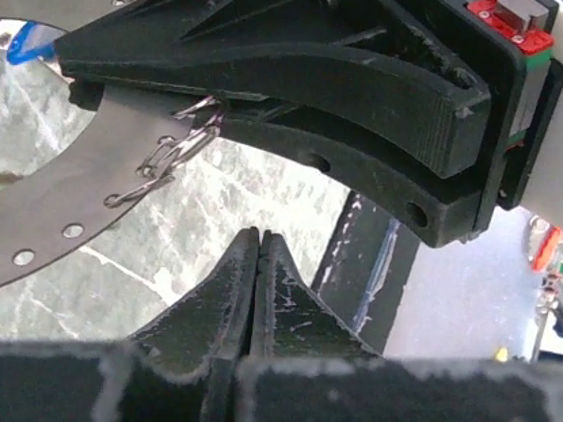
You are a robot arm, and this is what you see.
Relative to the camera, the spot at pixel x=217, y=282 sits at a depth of 106 mm.
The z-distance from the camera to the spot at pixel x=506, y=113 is 122 mm.
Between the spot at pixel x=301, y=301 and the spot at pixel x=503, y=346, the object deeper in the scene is the spot at pixel x=503, y=346.
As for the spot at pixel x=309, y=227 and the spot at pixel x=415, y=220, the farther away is the spot at pixel x=309, y=227.
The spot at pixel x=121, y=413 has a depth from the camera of 36 mm.
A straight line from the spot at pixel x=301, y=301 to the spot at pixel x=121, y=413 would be 63 mm long.
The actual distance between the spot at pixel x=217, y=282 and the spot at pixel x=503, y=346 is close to 748 mm.
